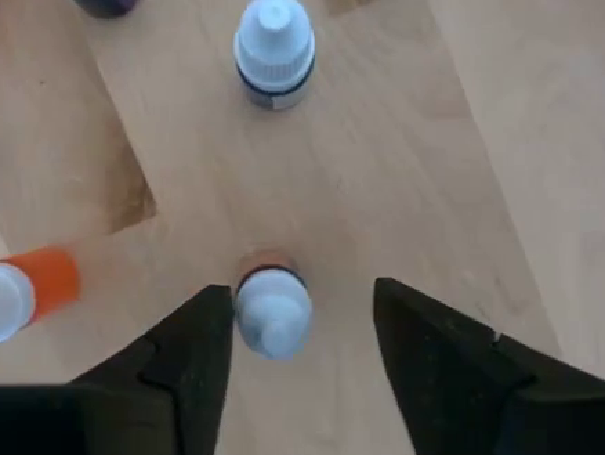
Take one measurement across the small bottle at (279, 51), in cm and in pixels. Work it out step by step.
Real span ≈ 1.7 cm
Edge pixels: (234, 51), (314, 51)
Span in pixels = 314 - 234 = 80 px
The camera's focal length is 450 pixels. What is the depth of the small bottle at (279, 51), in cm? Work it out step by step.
Depth = focal length × real span / span in pixels = 450 × 1.7 / 80 = 9.6 cm
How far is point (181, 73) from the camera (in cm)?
12.9
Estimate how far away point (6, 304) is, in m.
0.101
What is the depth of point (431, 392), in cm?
7.8
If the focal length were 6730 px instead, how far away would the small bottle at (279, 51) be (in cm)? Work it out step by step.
Depth = focal length × real span / span in pixels = 6730 × 1.7 / 80 = 143.0 cm
